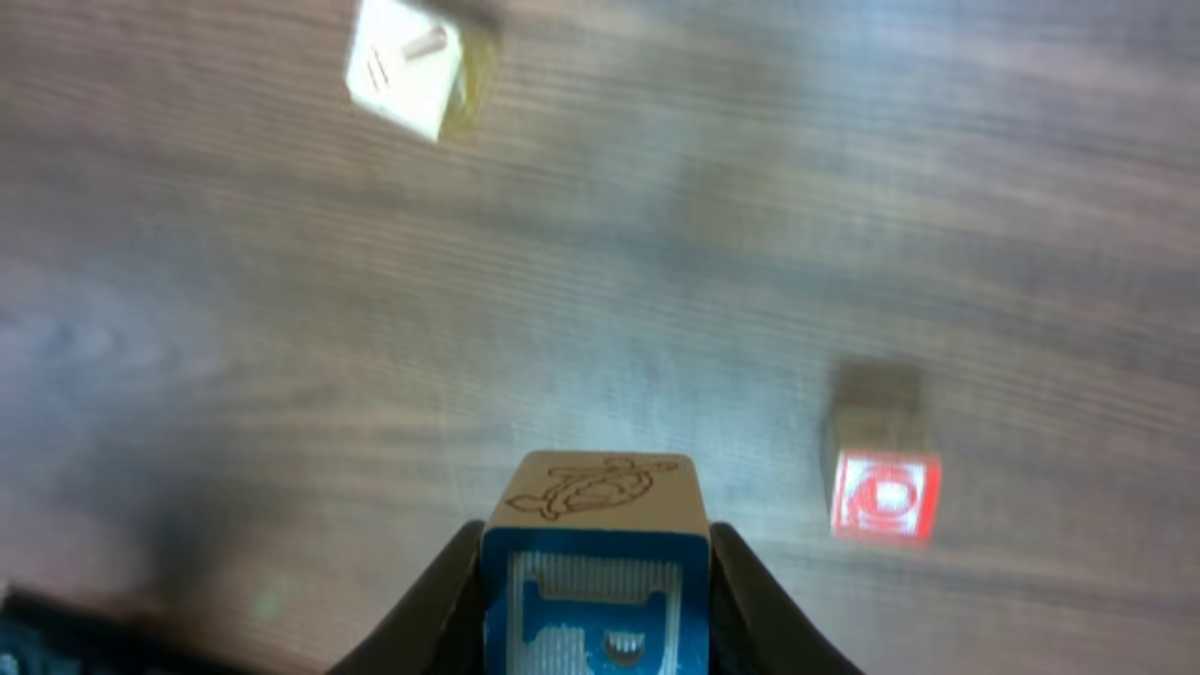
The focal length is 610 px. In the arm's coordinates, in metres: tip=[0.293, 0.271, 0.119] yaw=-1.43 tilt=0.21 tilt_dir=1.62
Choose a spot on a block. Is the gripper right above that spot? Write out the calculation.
Block: pixel (597, 552)
Spot straight below the gripper: (593, 558)
Gap right in the picture ~ 0.004 m
Gap up in the picture ~ 0.013 m
Picture right, in the arm's axes = (cos(yaw), sin(yaw)) = (cos(-1.43), sin(-1.43)) = (0.140, -0.990)
Picture up, in the arm's axes = (-sin(yaw), cos(yaw)) = (0.990, 0.140)
Move = gap right * picture right + gap up * picture up = 0.004 * (0.140, -0.990) + 0.013 * (0.990, 0.140) = (0.013, -0.002) m
Target = tip + move = (0.293, 0.271) + (0.013, -0.002) = (0.306, 0.269) m
Distance to move = sqrt(0.013**2 + (-0.002)**2) = 0.013 m
Lined up (within 0.02 m)? 0.013 < 0.02, so yes
